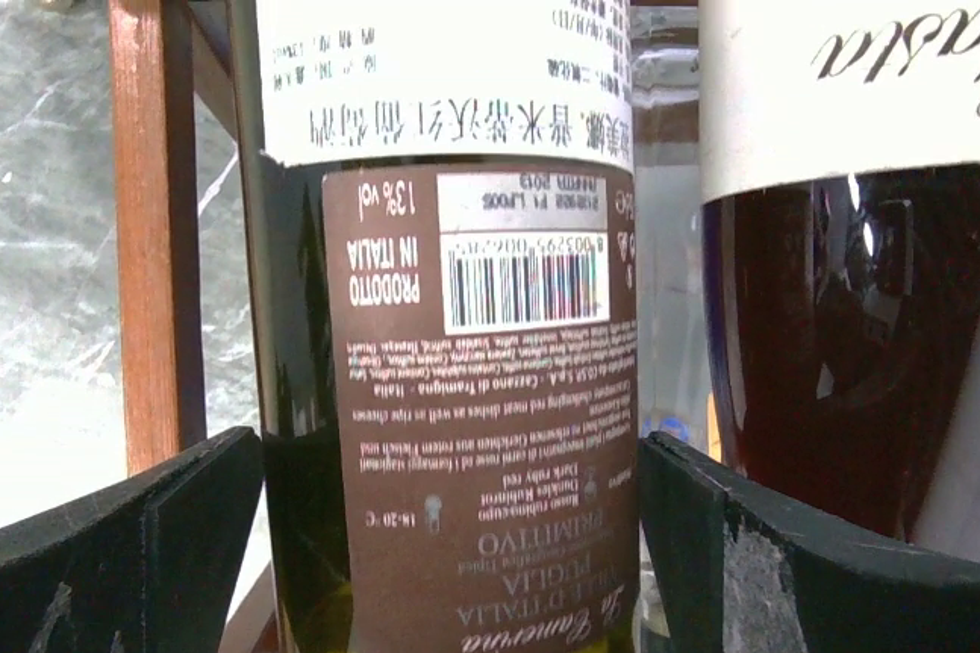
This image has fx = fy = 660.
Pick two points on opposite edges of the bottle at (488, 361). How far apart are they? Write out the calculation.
Real span ≈ 6.5 cm
Edges: (258, 366), (634, 359)
Span in pixels = sqrt((634 - 258)^2 + (366 - 359)^2) = 376 px
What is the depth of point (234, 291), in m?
0.39
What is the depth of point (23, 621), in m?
0.07
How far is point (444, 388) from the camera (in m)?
0.10
